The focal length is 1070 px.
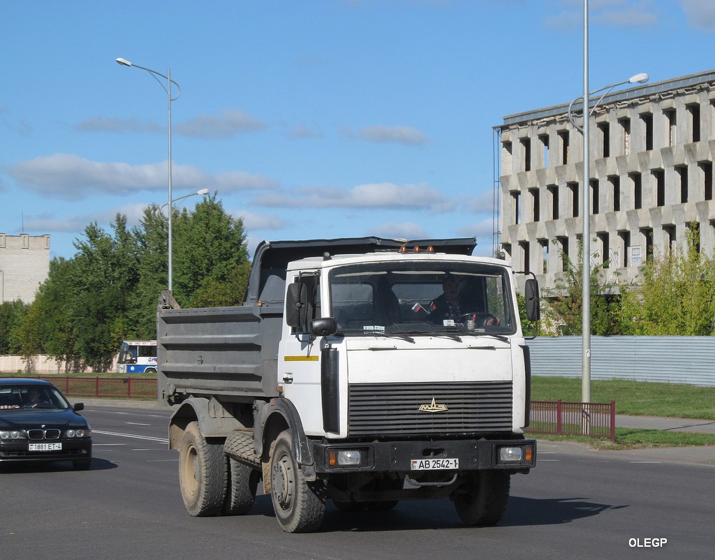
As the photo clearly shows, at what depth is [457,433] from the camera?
968cm

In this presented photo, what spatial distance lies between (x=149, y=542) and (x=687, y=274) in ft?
150

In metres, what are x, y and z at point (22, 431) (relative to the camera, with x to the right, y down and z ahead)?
(-5.16, 2.33, 16.53)

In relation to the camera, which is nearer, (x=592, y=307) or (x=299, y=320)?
(x=299, y=320)

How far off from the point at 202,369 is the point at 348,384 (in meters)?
3.04

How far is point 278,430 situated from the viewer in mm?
10492

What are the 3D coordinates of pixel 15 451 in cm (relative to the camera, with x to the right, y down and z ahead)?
(-525, 263, 1645)

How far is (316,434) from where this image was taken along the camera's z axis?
31.7ft

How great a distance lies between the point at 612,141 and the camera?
63.9 m

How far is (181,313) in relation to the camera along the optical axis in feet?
41.3

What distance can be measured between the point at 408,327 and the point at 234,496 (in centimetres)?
328

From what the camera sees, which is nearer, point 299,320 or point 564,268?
point 299,320

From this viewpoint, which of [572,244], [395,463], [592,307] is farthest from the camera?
[572,244]

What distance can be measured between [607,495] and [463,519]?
3795 millimetres

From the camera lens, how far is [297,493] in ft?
32.6

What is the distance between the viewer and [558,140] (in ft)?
224

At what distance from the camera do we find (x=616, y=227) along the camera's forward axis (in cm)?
6450

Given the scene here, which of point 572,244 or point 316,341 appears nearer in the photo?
point 316,341

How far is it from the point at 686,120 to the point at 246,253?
33.2m

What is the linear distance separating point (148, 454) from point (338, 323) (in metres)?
11.9

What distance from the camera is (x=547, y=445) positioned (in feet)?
75.8

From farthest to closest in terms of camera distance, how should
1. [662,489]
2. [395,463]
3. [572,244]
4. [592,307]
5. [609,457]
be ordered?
[572,244]
[592,307]
[609,457]
[662,489]
[395,463]

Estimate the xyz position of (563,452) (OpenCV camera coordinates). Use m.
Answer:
(4.29, 3.60, 22.36)
